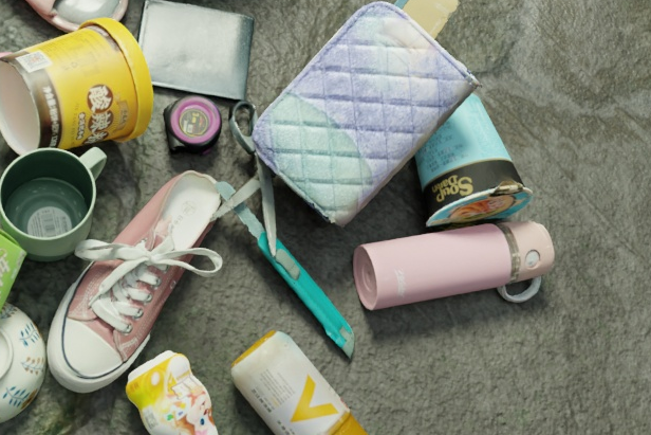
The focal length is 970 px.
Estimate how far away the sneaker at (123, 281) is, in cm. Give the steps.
Edges: (215, 181), (47, 364)
True size across the line of sight ≈ 22.8 cm
Size in the image = √((215 − 47)² + (364 − 181)²) = 248 px
Depth = focal length × true size / size in the image = 970 × 22.8 / 248 = 89.2 cm
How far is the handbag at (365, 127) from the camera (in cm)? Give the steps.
Edges: (433, 37), (292, 190)
True size across the line of sight ≈ 19.7 cm
Size in the image = √((433 − 292)² + (190 − 37)²) = 208 px
Depth = focal length × true size / size in the image = 970 × 19.7 / 208 = 91.9 cm
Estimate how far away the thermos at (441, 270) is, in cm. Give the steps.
Edges: (354, 279), (553, 244)
True size across the line of sight ≈ 20.4 cm
Size in the image = √((553 − 354)² + (279 − 244)²) = 202 px
Depth = focal length × true size / size in the image = 970 × 20.4 / 202 = 98.0 cm
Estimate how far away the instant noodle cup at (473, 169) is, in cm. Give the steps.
Edges: (458, 106), (516, 213)
True size across the line of sight ≈ 12.4 cm
Size in the image = √((516 − 458)² + (213 − 106)²) = 122 px
Depth = focal length × true size / size in the image = 970 × 12.4 / 122 = 98.6 cm
